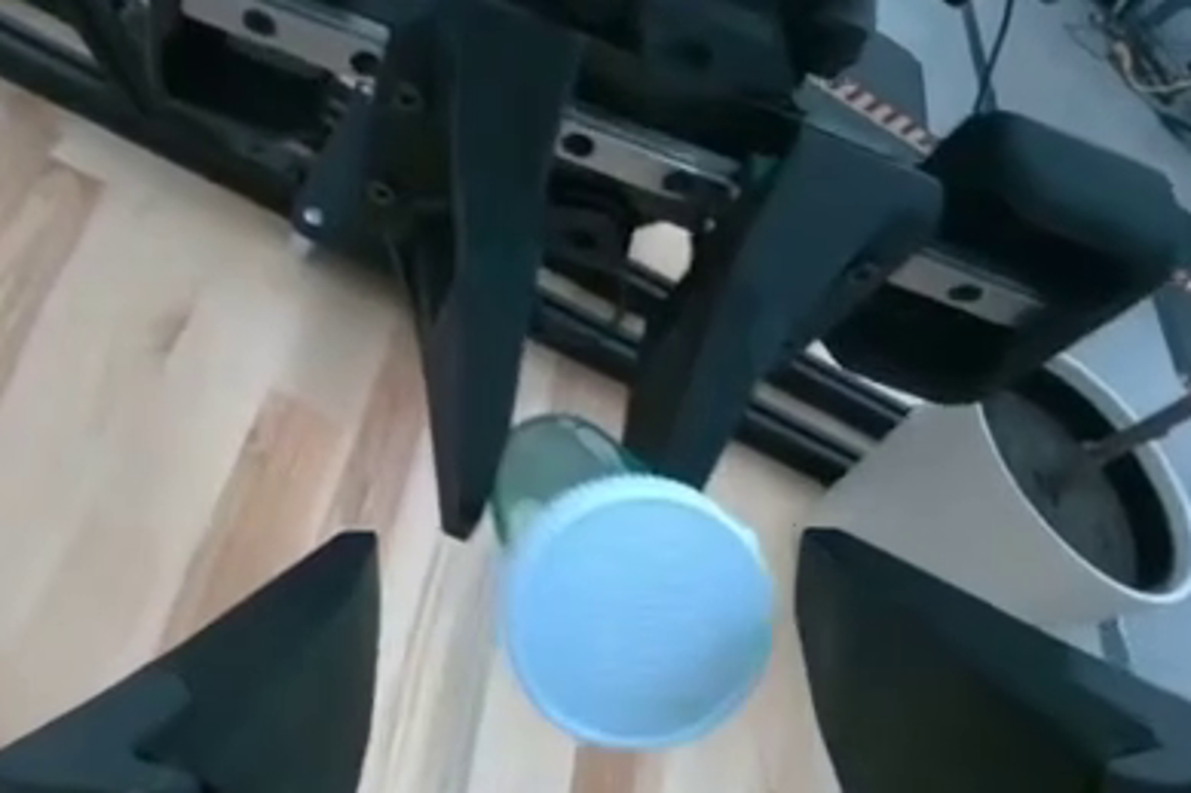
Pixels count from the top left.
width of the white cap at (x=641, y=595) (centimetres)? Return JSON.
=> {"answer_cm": 2.7}
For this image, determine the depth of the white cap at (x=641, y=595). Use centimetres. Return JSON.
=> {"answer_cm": 9.4}
